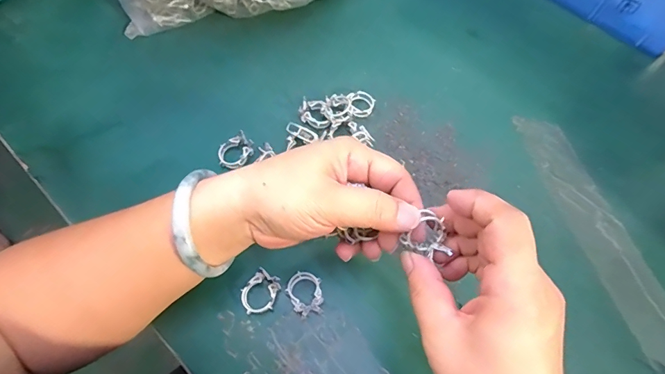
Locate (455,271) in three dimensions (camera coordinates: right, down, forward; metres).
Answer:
(0.075, 0.052, 0.242)

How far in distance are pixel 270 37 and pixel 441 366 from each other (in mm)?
344

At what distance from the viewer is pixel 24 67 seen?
37.4cm

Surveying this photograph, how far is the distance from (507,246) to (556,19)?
0.37 metres

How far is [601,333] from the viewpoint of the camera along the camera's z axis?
0.994 feet

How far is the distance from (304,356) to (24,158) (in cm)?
29.0

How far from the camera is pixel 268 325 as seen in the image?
291 millimetres

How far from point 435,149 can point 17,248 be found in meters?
0.32

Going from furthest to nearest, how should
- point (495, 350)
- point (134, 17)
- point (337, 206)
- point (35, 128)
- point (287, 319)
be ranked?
point (134, 17) > point (35, 128) > point (287, 319) > point (337, 206) > point (495, 350)

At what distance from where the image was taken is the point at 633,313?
0.30m

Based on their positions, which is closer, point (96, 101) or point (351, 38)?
point (96, 101)

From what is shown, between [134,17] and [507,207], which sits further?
[134,17]

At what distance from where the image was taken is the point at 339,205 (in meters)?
0.21

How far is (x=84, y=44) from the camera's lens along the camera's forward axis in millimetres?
389

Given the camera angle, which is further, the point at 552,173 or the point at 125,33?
the point at 125,33

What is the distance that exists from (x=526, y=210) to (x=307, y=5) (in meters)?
0.30

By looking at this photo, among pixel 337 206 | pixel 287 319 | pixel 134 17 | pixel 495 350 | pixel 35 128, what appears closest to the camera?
pixel 495 350

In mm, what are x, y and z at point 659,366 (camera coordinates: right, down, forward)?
(240, 132, 289)

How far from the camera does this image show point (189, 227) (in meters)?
0.23

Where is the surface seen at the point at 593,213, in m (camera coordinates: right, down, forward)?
(0.224, 0.023, 0.337)

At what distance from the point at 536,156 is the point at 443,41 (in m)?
0.15

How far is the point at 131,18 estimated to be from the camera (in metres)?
0.40

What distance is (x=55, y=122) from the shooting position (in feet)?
1.15
